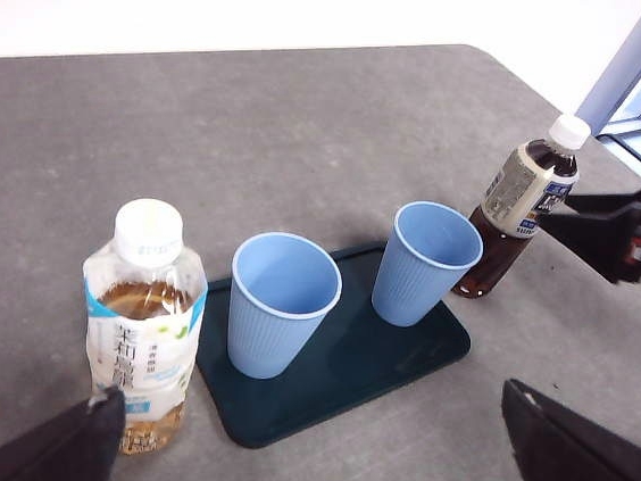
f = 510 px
Is the bottle at (146, 287) beyond where the jaws end up after a 60 millimetres advance along their pointing direction? Return a boolean. Answer: true
Tell me the gap between the fingertips and the tray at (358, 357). Answer: approximately 374 millimetres
left or right of the jaws: the bottle at (146, 287) Answer: left
